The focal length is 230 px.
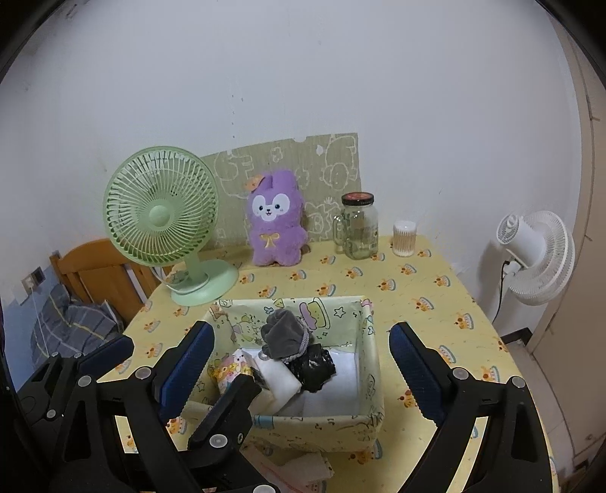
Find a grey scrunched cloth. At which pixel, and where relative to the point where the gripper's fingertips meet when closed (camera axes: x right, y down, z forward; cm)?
(285, 338), offset (-1.8, 4.8, 11.2)

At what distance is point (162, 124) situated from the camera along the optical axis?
48.5 centimetres

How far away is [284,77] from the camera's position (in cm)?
43.2

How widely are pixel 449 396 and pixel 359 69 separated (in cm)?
62.2

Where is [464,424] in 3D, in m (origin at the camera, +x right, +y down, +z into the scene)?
(0.046, 0.046, 0.041)

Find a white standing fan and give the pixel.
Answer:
[538, 258]

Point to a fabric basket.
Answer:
(373, 364)

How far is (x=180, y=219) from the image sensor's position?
1.139 feet

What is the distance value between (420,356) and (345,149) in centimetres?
53.8

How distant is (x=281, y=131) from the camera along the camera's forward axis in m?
0.503

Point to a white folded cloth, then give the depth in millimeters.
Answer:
[278,376], 233 millimeters

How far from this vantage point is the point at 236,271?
540 millimetres

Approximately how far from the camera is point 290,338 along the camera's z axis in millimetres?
244

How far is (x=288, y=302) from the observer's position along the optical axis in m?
0.275

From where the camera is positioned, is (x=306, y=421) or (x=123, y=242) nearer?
(x=306, y=421)

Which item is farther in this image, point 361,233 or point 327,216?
point 327,216

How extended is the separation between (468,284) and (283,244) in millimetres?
675

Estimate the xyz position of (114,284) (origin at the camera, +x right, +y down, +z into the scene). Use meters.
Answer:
(-0.769, 0.104, 0.735)

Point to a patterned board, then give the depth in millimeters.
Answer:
[326,167], 543 millimeters

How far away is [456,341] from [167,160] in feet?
1.728

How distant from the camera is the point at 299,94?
1.497 ft

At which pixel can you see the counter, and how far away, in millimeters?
(436, 288), 388 millimeters

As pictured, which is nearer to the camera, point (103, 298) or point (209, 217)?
point (209, 217)
